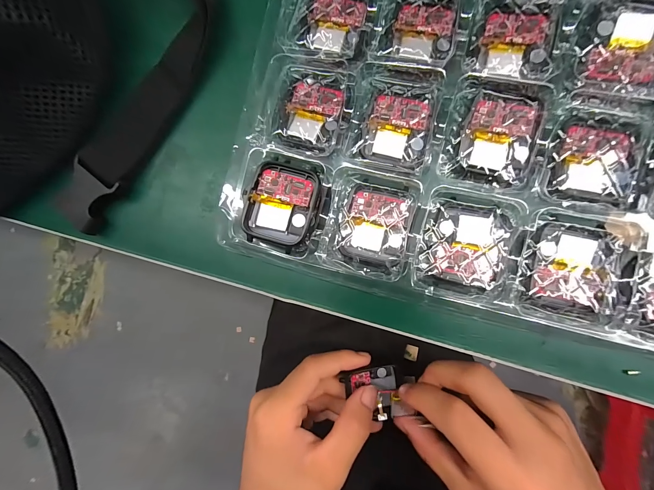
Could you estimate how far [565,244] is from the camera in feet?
0.48

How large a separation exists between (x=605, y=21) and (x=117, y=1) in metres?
0.28

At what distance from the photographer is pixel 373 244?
16.3 centimetres

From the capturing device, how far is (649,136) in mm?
136

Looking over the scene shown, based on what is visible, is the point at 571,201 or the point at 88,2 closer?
the point at 571,201

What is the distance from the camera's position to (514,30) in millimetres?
155

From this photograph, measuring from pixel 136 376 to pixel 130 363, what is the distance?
0.06m

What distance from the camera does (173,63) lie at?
0.19m

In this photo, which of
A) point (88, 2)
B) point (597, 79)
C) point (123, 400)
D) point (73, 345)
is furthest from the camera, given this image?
point (123, 400)

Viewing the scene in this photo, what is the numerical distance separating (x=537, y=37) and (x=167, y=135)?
0.22 m

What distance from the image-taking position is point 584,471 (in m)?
0.16

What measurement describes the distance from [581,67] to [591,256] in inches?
3.70

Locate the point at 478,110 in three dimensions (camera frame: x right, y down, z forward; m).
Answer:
(0.080, -0.071, 0.153)

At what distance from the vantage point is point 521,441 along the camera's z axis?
154 mm

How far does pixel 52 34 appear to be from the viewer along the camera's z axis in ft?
0.53

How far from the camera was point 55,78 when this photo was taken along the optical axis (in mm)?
172

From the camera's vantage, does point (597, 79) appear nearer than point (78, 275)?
Yes

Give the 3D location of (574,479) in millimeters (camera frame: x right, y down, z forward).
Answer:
(130, 123, 151)

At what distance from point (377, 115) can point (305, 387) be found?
6.95 inches

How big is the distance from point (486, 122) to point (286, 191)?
113 mm

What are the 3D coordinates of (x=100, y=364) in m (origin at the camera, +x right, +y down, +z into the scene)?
(-0.737, 0.390, 0.938)

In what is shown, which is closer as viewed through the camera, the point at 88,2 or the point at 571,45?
the point at 571,45

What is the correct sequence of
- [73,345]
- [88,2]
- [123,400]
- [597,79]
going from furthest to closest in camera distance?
[123,400] → [73,345] → [88,2] → [597,79]
